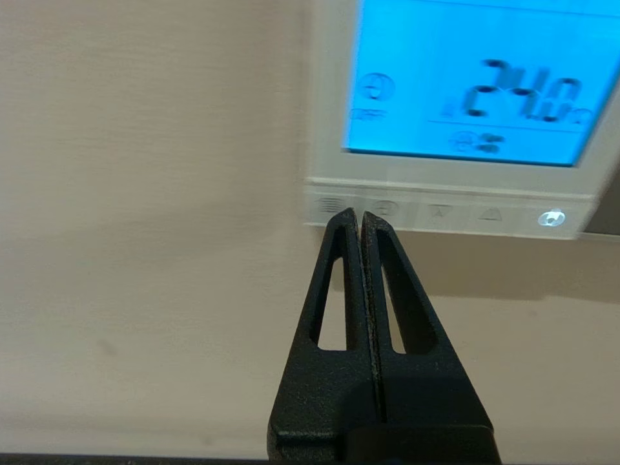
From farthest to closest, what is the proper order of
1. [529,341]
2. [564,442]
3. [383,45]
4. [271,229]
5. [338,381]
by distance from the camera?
[564,442], [529,341], [271,229], [383,45], [338,381]

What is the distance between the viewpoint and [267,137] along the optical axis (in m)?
0.127

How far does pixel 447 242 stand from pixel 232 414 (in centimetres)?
14.9

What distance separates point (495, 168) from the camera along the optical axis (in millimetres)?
114

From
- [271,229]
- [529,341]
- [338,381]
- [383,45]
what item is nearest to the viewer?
[338,381]

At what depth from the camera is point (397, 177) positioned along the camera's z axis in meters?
0.116

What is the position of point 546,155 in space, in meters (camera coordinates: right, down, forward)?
(0.064, -0.021, 0.111)

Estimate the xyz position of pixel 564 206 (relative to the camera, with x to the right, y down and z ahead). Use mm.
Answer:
(75, -8, 120)

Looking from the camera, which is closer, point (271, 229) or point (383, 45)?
point (383, 45)

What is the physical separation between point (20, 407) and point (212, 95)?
0.205 meters

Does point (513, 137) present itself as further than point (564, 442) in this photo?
No

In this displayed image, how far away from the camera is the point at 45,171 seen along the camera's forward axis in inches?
5.34

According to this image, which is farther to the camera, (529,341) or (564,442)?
(564,442)

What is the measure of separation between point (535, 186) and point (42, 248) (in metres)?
0.167

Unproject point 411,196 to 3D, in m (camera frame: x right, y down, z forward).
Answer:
(0.029, -0.010, 0.119)

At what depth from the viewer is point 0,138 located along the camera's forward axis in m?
0.129

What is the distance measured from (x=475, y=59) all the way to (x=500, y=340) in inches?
5.04

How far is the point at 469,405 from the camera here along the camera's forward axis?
7.0 centimetres

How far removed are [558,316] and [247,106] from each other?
14.9 centimetres

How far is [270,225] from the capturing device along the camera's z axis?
0.146 metres

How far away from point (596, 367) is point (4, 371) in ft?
0.914

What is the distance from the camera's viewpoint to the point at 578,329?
17.3 centimetres

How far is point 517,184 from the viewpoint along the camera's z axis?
11.6 cm
